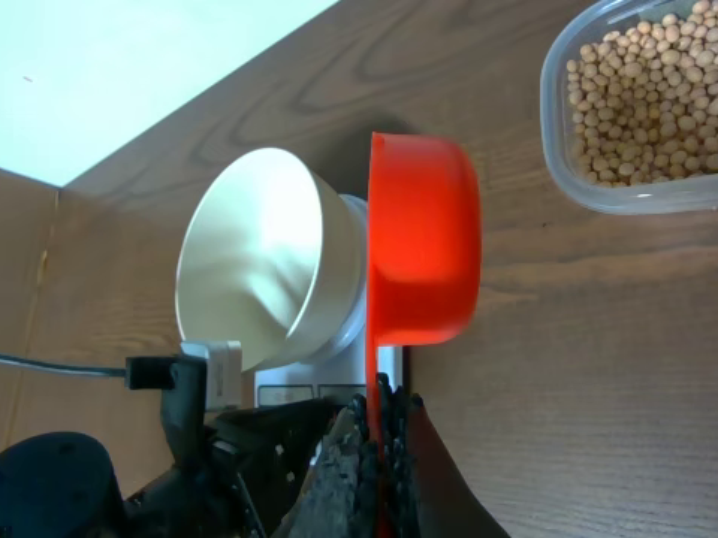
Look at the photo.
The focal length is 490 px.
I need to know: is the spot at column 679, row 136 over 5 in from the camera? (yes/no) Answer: Yes
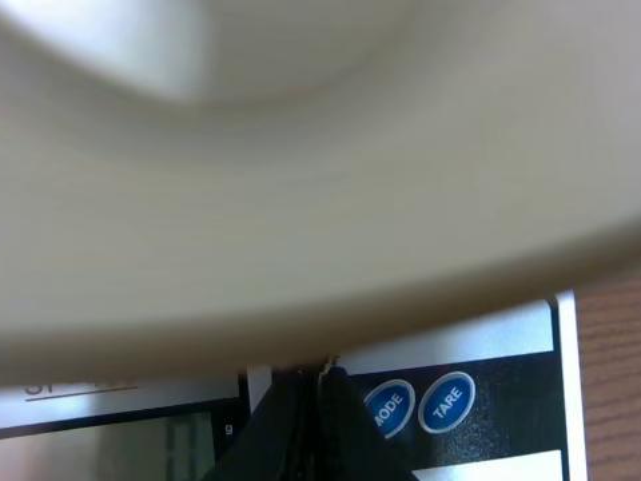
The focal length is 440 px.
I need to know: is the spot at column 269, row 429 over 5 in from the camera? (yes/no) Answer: No
